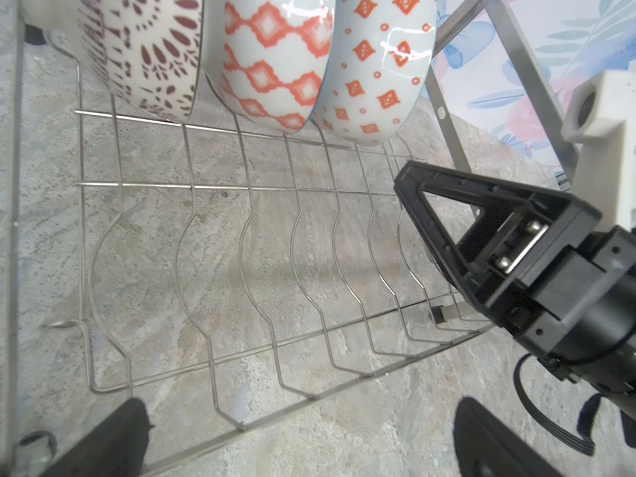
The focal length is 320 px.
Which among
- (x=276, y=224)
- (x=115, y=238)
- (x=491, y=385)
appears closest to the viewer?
(x=115, y=238)

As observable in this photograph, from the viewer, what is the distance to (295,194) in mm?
274

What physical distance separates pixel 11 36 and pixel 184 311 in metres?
0.194

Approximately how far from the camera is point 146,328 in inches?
7.05

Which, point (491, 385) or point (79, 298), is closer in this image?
point (79, 298)

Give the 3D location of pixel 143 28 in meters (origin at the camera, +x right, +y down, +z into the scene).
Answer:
(-0.063, -0.071, 0.110)

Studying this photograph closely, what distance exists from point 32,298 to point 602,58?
677mm

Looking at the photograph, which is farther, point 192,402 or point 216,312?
point 216,312

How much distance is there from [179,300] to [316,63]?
0.481 ft

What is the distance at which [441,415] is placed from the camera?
0.941 feet

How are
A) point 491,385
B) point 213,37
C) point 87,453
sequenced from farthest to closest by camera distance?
1. point 491,385
2. point 213,37
3. point 87,453

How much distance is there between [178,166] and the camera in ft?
0.726

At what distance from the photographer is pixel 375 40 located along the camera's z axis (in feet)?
0.553

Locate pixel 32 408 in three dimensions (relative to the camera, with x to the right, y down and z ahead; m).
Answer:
(-0.134, 0.074, 0.142)

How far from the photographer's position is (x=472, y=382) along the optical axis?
32.4cm

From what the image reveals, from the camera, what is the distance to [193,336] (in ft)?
0.630

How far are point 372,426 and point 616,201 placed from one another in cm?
19.9

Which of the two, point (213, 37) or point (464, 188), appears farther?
point (464, 188)

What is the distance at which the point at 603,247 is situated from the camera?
147 millimetres

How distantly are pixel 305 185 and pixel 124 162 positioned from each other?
0.142m

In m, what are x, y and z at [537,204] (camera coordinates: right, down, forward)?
(0.104, -0.015, 0.158)

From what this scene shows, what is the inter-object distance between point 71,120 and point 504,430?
255mm

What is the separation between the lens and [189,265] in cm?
20.4
